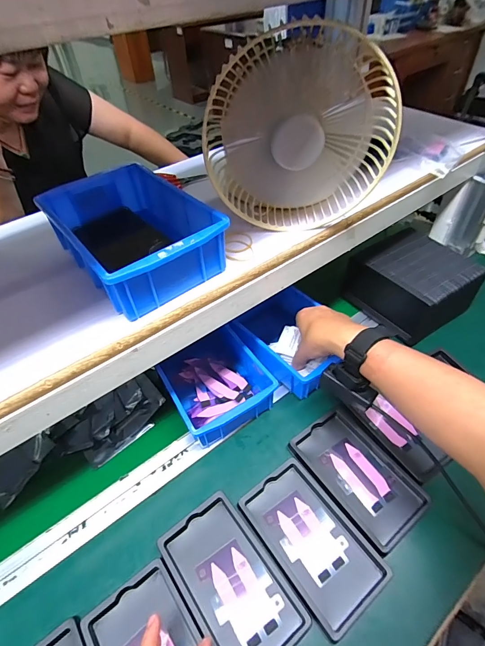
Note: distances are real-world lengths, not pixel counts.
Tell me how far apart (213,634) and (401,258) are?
56.2 cm

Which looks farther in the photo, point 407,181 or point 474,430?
point 407,181

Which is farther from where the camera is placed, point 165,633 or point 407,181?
point 407,181

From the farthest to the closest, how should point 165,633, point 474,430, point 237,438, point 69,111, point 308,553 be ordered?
point 69,111
point 237,438
point 308,553
point 165,633
point 474,430

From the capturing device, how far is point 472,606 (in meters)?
0.621

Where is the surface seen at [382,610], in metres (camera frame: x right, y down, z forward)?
(0.141, 0.290, 0.352)

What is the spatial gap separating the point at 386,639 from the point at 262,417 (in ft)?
0.877

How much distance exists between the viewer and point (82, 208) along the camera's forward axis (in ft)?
1.385

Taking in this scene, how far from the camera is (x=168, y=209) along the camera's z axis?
42.4cm

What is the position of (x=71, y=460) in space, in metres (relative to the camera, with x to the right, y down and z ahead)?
(-0.244, 0.197, 0.499)

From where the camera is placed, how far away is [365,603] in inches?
14.12

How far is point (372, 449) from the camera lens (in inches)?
18.39

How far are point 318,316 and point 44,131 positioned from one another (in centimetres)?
77.7

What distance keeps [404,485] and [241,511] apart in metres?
0.205

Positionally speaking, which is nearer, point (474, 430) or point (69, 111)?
point (474, 430)

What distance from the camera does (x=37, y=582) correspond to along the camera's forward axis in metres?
0.393

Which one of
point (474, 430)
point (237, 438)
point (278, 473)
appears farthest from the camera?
point (237, 438)

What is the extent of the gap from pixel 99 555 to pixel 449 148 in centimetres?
74.0

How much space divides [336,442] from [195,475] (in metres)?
0.196

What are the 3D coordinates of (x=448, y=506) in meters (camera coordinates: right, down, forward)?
(0.247, 0.220, 0.419)

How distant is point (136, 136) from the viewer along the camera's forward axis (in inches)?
37.04

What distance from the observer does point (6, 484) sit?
1.512 ft

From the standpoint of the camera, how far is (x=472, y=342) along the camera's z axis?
591 millimetres
